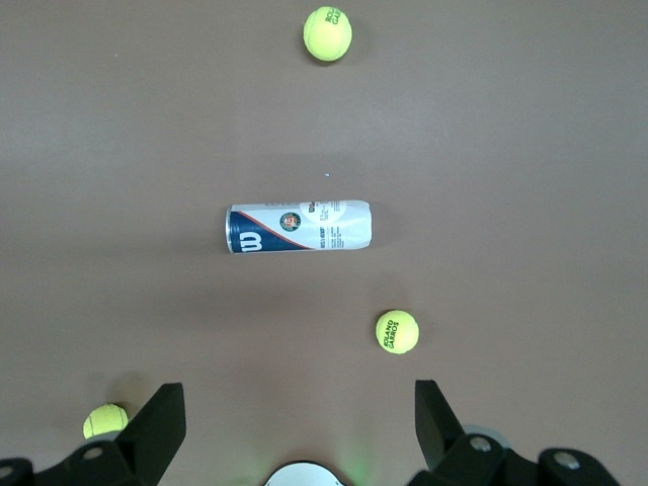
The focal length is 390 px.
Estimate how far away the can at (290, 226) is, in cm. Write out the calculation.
Real span ≈ 20.9 cm
Endpoints: (226, 229), (370, 224)
Apparent span = √((370 - 226)² + (229 - 224)²) = 144 px
Distance from the camera = focal length · real span / apparent span = 390 · 20.9 / 144 = 56.6 cm
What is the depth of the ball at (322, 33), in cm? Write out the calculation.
Real span ≈ 6.6 cm
Endpoints: (304, 33), (351, 33)
Apparent span = 351 - 304 = 47 px
Distance from the camera = focal length · real span / apparent span = 390 · 6.6 / 47 = 54.8 cm
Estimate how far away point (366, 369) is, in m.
0.683
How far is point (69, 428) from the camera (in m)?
0.701
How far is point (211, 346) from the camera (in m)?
0.673
